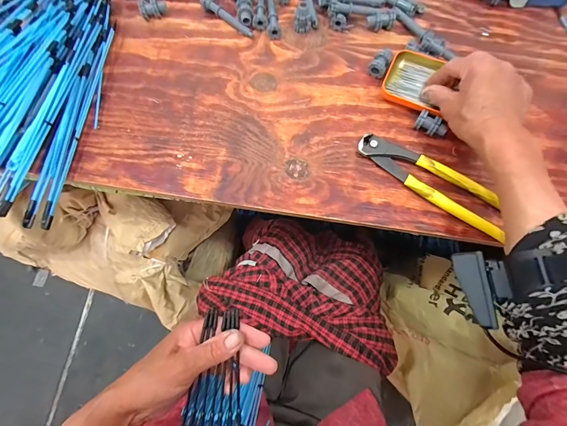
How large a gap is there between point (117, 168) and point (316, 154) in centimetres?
25.9

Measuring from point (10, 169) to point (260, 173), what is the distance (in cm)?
32.0

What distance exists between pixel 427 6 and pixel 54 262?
3.922 ft

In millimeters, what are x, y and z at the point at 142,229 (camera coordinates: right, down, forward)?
(-290, 34, 638)

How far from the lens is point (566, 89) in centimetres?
41.8

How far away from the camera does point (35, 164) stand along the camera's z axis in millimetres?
403

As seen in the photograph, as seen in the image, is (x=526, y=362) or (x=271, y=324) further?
(x=271, y=324)

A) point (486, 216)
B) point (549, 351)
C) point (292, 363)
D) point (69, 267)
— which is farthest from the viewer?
point (69, 267)

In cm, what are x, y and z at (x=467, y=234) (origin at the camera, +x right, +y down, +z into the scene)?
(21.4, 2.5, 35.9)

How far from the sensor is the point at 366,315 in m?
0.526

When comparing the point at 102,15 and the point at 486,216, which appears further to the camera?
the point at 102,15

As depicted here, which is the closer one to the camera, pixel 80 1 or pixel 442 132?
pixel 442 132

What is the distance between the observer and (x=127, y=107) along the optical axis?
43.2 cm

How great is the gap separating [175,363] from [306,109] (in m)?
0.335

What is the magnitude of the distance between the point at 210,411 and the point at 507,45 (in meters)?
0.596

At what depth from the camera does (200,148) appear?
406mm

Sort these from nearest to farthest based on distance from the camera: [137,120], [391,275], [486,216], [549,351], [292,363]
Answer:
[549,351] < [486,216] < [137,120] < [292,363] < [391,275]

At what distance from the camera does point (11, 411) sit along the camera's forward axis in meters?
1.100

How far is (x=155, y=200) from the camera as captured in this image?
2.198 feet

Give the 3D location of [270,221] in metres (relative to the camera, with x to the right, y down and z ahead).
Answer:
(-0.027, 0.019, 0.664)

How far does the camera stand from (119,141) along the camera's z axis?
0.415 meters

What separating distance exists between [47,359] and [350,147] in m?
1.331

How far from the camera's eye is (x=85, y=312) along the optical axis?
3.696ft
